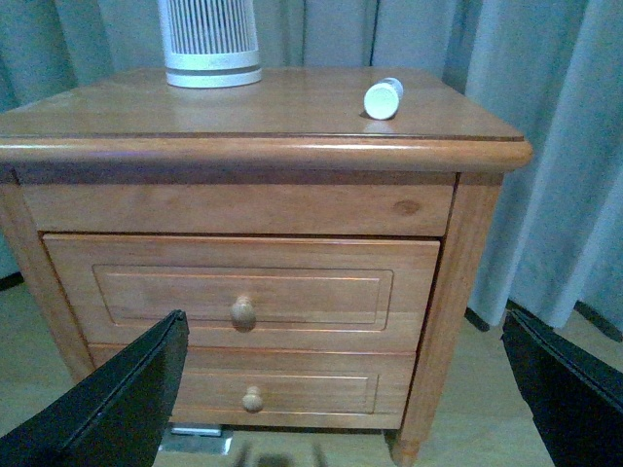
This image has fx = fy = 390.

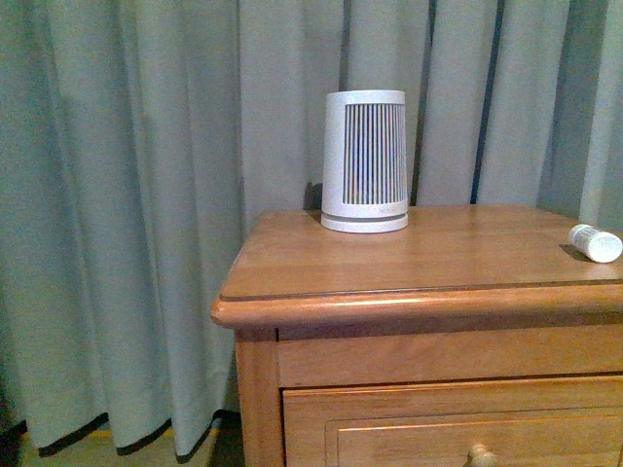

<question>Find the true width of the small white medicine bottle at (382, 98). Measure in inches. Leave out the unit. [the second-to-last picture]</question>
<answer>1.2</answer>
